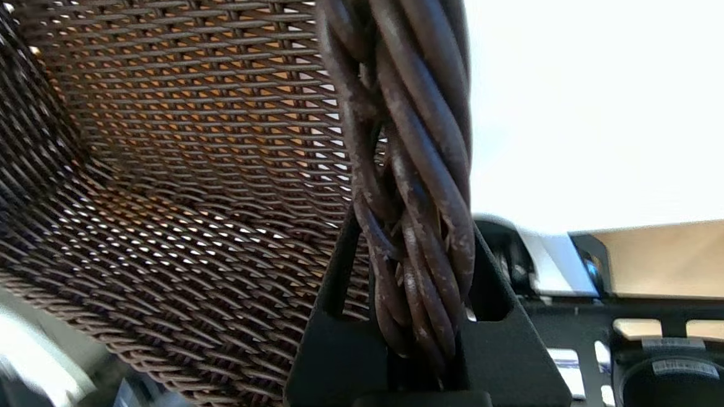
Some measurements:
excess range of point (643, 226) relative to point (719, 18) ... 49 millimetres
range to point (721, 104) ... 286 millimetres
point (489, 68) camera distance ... 341 millimetres
